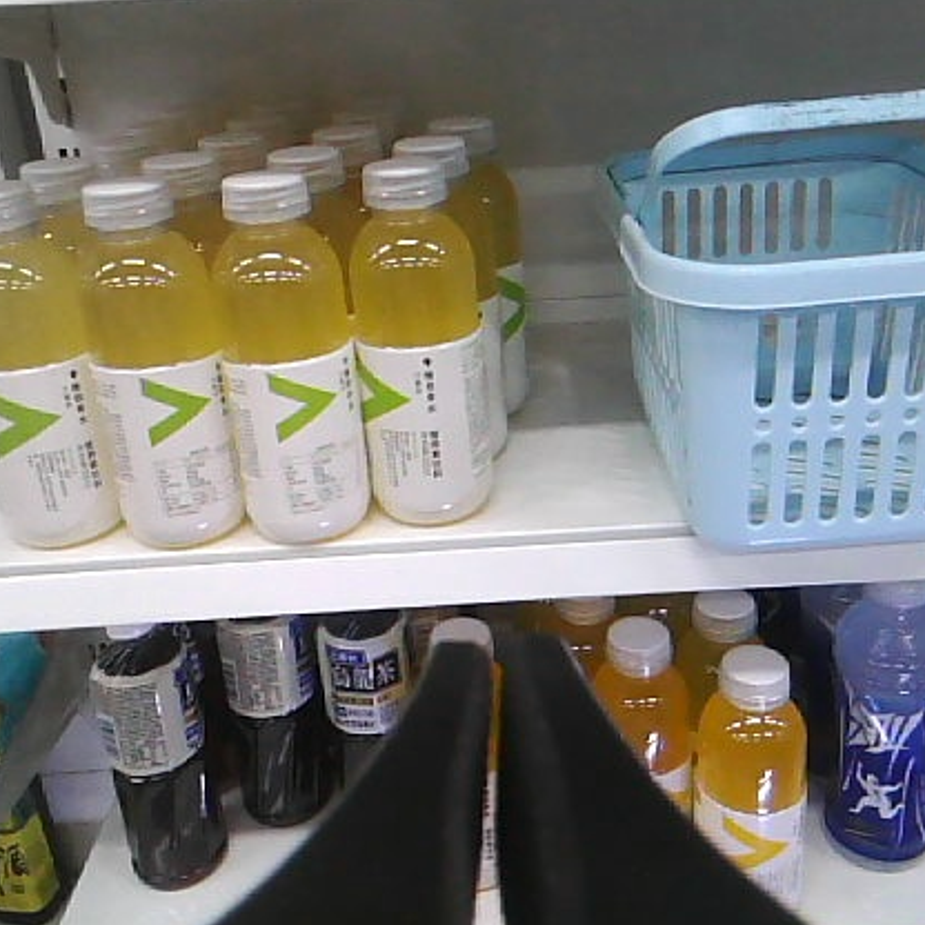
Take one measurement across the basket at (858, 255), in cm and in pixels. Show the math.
Physical size ~ 20.9 cm
Opposite edges: (844, 98), (884, 541)
Apparent size = sqrt((884 - 844)**2 + (541 - 98)**2) = 445 px
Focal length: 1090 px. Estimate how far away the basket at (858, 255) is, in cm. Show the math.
Depth = focal length * physical size / apparent size = 1090 * 20.9 / 445 = 51.2 cm
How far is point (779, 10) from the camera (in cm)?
78.6
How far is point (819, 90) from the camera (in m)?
0.809
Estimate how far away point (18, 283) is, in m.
0.523
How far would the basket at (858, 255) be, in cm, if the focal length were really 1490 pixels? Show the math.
Depth = focal length * physical size / apparent size = 1490 * 20.9 / 445 = 70.0 cm
